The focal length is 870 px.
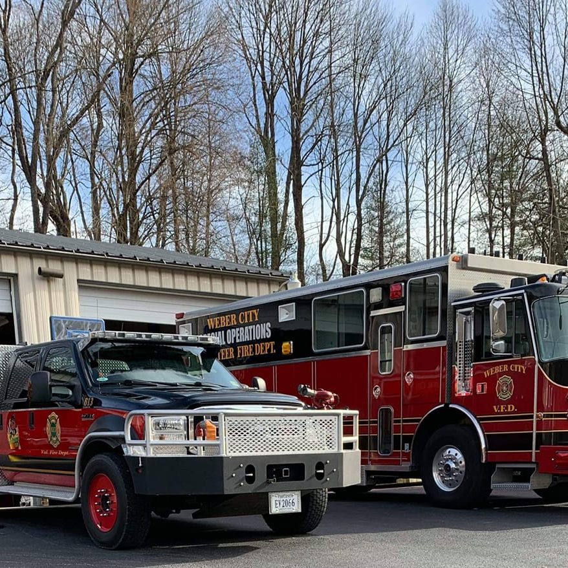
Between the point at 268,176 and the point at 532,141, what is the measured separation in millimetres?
10697

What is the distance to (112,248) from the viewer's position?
787 inches

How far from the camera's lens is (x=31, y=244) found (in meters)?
16.6

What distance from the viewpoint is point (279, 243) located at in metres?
36.7

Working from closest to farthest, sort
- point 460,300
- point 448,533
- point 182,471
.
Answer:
point 182,471
point 448,533
point 460,300

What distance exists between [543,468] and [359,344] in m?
3.48

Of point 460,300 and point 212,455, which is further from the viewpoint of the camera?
point 460,300

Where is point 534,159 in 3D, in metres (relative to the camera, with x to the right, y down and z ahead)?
(9.03, -4.50, 31.42)

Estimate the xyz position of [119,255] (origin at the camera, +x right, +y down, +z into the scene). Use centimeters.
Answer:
(-346, -60, 1827)

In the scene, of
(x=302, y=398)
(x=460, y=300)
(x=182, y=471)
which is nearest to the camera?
(x=182, y=471)

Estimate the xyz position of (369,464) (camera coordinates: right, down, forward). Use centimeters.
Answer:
(124, 263, 1270)

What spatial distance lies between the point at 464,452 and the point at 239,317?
18.3 feet

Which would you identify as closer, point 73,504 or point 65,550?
point 65,550

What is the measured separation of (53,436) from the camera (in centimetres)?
883

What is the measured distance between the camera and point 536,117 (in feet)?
101

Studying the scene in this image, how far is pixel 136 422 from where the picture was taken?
24.5 ft

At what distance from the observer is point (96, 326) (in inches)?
670

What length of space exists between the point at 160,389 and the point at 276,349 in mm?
6332

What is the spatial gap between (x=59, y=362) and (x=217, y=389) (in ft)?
5.99

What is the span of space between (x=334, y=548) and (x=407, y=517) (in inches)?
110

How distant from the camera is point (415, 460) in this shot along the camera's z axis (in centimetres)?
1197

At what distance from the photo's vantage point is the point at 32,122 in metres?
34.3

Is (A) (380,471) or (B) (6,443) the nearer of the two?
(B) (6,443)
